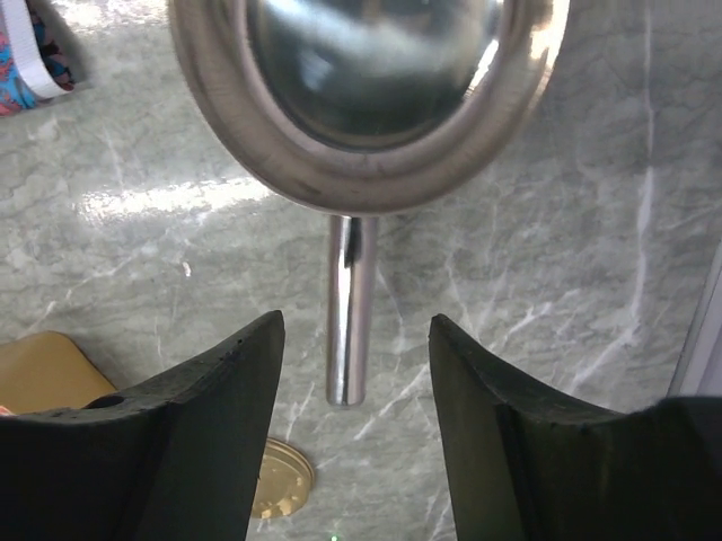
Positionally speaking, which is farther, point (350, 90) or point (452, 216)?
point (452, 216)

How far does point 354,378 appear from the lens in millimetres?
192

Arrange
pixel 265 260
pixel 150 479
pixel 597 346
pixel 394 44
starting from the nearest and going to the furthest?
pixel 150 479
pixel 394 44
pixel 265 260
pixel 597 346

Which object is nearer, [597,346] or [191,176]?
[191,176]

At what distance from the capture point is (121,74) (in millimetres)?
177

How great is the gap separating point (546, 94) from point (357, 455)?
249mm

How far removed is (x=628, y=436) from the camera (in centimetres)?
3.9

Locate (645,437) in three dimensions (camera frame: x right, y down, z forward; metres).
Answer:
(0.023, 0.014, 0.037)

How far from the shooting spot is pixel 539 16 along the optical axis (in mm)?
150

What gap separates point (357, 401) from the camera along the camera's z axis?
19.8 centimetres

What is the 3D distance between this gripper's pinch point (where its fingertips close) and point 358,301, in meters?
0.028

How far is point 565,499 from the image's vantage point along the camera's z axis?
52 mm

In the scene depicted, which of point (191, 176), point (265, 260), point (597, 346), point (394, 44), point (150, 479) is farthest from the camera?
point (597, 346)

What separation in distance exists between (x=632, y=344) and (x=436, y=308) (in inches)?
4.42

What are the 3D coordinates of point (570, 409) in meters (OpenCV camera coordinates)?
(0.032, 0.022, 0.070)

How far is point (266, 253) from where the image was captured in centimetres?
22.0

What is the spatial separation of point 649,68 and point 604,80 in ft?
0.055

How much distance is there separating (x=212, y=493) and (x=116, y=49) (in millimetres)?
170

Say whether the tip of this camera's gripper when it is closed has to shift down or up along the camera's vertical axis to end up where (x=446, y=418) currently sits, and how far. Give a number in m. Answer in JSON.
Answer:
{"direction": "down", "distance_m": 0.021}

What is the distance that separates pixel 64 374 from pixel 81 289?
2.04 inches

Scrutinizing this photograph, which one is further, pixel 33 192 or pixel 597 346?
pixel 597 346

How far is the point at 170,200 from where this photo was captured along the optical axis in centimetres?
20.6

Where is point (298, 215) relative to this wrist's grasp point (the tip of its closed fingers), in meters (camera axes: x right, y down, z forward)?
(-0.028, -0.043, 0.059)

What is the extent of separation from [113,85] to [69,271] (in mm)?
106

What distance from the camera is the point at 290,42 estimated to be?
169 millimetres

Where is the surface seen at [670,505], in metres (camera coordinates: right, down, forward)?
(0.024, 0.019, 0.035)

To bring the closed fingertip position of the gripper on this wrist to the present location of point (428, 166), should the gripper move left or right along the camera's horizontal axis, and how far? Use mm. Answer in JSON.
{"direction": "right", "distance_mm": 30}
